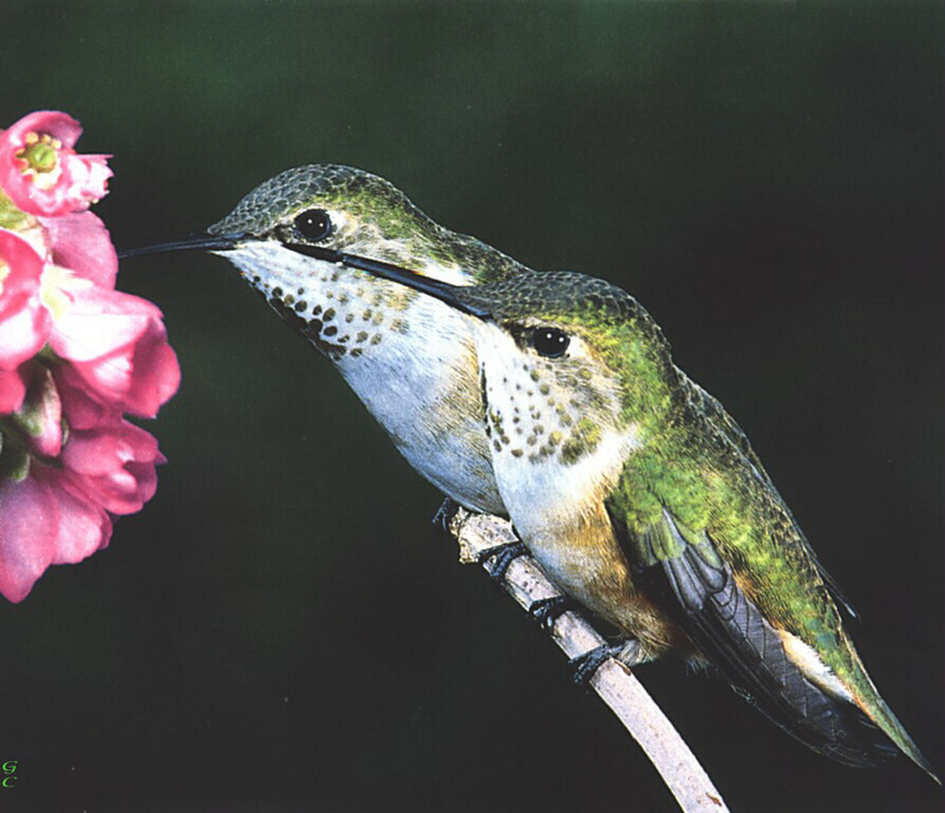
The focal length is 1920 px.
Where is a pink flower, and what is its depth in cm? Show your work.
Position in the image: (117, 351)
Endpoints: (71, 301), (163, 402)
Size in pixels = √((163 − 71)² + (402 − 301)²) = 137 px
Actual size ≈ 1.2 cm
Depth = focal length × actual size ÷ size in pixels = 1920 × 1.2 ÷ 137 = 16.8 cm
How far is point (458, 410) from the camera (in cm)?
24.4
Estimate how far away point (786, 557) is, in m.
0.24
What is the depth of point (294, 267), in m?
0.24
